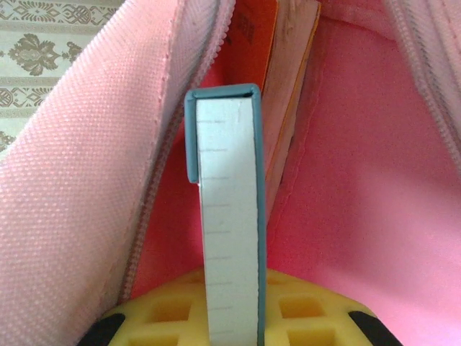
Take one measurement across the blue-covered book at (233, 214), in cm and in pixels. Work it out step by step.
Actual size ≈ 1.3 cm
Endpoints: (201, 216), (264, 214)
Size in the image = sqrt((264 - 201)^2 + (216 - 214)^2) = 63 px
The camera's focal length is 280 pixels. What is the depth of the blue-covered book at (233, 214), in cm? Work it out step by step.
Distance = focal length * actual size / size in the image = 280 * 1.3 / 63 = 5.8 cm
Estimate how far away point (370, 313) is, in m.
0.06
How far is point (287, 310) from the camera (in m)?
0.06
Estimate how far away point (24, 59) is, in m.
0.47
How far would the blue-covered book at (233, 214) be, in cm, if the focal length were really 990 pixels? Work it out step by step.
Distance = focal length * actual size / size in the image = 990 * 1.3 / 63 = 20.4 cm
